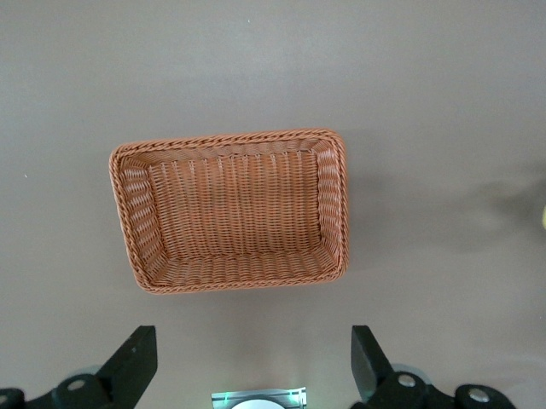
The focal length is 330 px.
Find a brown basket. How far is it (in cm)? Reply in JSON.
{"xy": [243, 210], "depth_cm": 55.4}
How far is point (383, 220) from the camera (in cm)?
56.3
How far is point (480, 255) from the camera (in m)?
0.583
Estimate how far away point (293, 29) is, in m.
0.480
